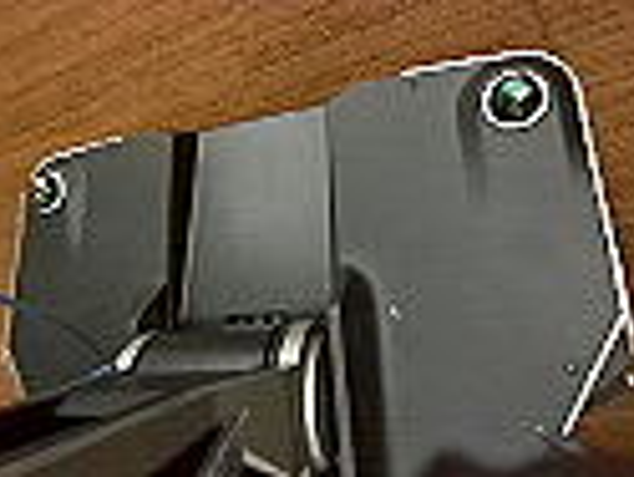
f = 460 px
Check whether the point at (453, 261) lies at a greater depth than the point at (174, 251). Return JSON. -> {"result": false}
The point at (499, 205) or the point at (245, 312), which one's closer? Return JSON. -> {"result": "point at (499, 205)"}
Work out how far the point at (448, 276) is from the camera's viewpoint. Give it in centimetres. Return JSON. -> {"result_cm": 40.5}
